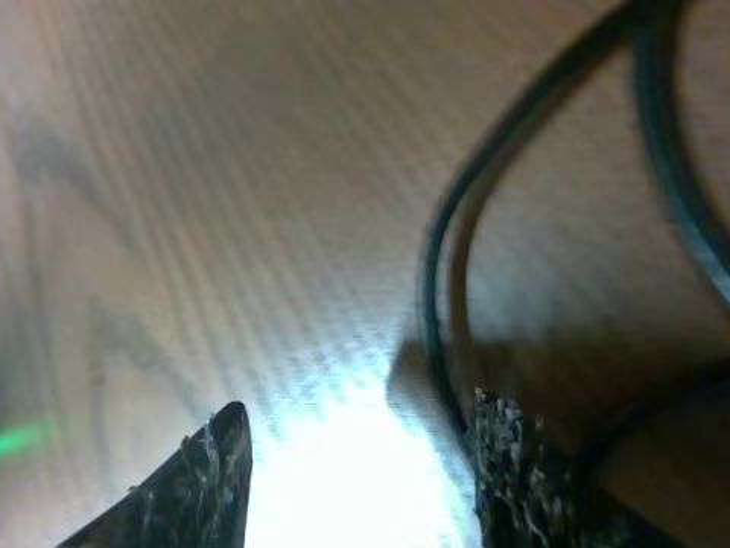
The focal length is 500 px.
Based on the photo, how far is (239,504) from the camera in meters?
0.086

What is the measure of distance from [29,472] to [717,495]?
0.234 metres

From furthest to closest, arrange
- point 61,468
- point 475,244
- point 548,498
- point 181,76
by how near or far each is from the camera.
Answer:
1. point 61,468
2. point 181,76
3. point 475,244
4. point 548,498

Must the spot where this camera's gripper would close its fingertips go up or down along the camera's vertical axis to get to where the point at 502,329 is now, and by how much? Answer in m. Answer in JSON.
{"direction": "up", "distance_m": 0.023}

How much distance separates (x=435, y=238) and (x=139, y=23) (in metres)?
0.137

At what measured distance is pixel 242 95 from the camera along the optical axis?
144mm

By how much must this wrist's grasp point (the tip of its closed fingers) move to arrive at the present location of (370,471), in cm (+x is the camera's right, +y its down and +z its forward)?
(0.5, 1.3, 2.5)

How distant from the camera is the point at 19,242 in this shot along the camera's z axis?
0.207m

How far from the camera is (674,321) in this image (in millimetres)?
90

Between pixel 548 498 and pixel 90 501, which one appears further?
pixel 90 501

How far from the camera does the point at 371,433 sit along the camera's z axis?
12.0 centimetres

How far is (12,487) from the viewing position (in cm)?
20.5

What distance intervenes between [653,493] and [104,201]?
183mm

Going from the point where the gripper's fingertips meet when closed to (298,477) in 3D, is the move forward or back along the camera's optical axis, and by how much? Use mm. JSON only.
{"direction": "forward", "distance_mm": 36}

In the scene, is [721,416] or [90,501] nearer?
[721,416]

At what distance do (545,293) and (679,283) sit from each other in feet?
0.076

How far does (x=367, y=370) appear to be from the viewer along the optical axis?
12.1cm

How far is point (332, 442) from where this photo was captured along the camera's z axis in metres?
0.126

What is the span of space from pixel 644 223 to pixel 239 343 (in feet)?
0.345

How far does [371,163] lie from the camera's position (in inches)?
4.80

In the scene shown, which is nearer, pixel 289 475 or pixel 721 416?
pixel 721 416

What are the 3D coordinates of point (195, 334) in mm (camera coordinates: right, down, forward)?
(-53, 19, 151)

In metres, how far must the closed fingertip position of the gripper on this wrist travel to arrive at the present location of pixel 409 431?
0.025

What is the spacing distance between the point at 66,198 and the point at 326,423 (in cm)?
14.2

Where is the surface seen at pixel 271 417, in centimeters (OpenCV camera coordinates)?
(-2.6, 4.0, 13.6)

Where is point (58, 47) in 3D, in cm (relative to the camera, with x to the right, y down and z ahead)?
(-12.6, -9.3, 19.6)

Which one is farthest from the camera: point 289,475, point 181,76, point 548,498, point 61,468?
point 61,468
